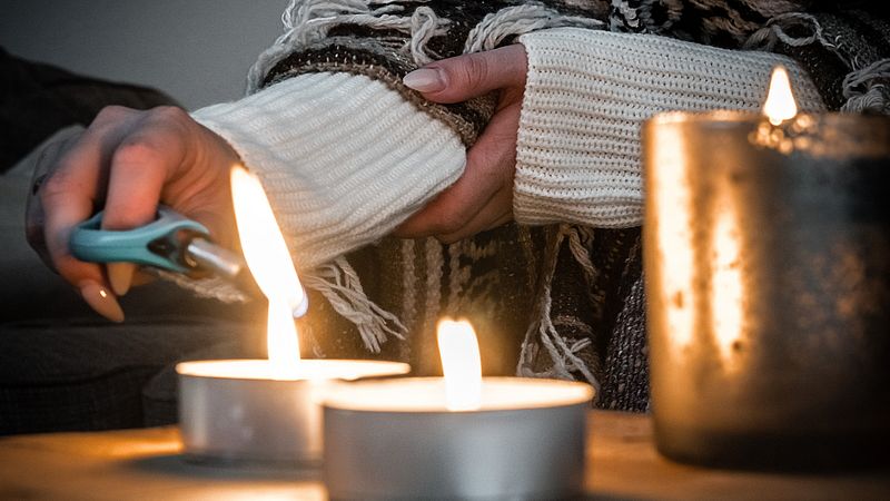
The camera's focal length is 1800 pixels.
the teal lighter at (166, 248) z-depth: 46 cm
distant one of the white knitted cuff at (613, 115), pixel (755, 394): the white knitted cuff at (613, 115)
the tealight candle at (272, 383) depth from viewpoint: 43 cm
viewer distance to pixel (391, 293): 83 cm
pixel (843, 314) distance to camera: 40 cm
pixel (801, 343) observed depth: 40 cm
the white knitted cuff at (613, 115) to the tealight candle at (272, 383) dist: 37 cm
